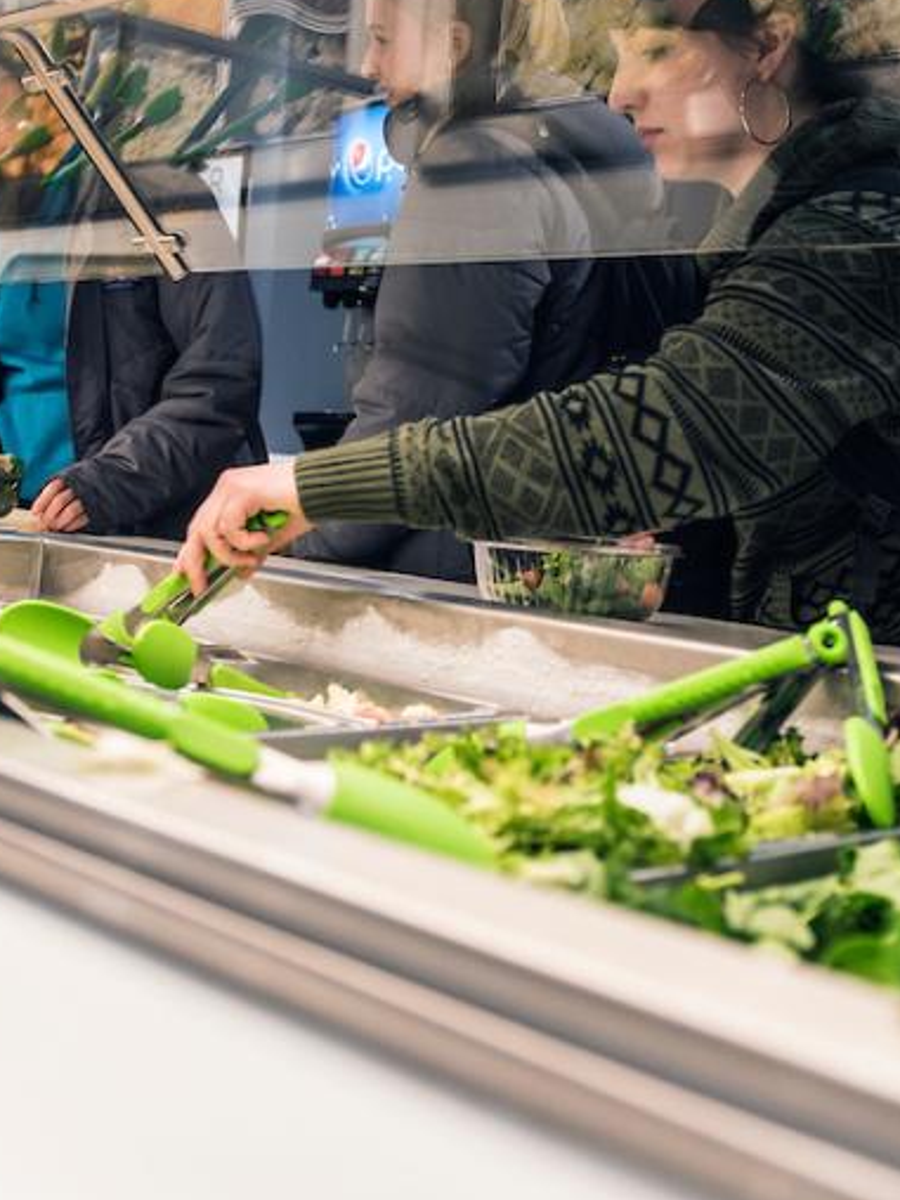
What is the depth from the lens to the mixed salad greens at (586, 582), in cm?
138.9
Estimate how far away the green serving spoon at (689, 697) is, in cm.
102.1
